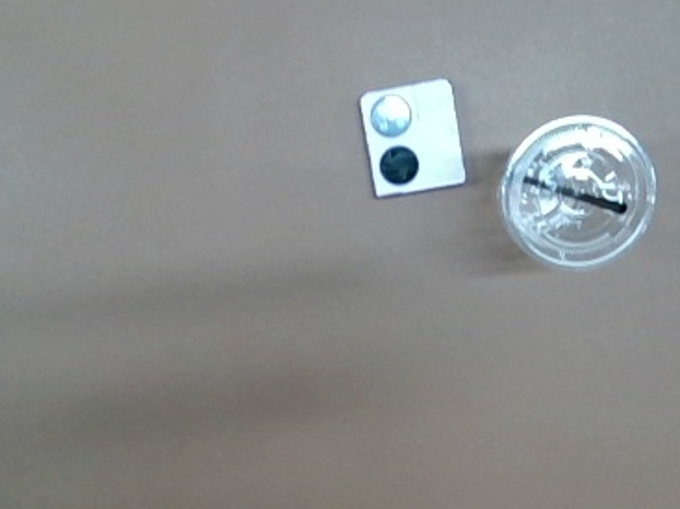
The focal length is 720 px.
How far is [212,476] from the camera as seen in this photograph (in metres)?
0.637

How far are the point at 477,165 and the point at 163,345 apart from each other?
0.308 meters

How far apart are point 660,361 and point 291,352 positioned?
1.031 feet

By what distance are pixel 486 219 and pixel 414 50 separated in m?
0.148

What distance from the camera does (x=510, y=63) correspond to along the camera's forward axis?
57.8 centimetres

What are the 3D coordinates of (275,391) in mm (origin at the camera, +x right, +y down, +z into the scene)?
(-56, 120, 623)

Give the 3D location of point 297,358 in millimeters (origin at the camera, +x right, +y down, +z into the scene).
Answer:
(-37, 90, 619)

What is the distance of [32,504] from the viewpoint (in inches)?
25.71

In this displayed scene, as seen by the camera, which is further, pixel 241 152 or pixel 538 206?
pixel 241 152

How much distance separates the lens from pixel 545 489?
0.613m

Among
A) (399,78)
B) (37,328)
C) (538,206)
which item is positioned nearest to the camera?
(538,206)

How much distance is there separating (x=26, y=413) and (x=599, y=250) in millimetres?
507

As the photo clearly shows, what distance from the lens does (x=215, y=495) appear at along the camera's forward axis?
63.8 cm

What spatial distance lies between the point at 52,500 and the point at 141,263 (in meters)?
0.240

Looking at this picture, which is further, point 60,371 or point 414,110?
point 60,371

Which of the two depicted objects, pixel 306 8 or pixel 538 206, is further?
pixel 306 8

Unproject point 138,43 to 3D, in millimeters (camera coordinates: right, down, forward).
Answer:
(-165, -172, 601)

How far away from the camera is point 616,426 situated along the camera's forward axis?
603 millimetres

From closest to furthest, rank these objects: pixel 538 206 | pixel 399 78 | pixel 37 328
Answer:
1. pixel 538 206
2. pixel 399 78
3. pixel 37 328

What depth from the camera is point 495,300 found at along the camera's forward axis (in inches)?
23.61

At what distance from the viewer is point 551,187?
48.9cm

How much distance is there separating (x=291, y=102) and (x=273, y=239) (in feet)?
0.373

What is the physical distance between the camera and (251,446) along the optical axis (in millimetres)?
631
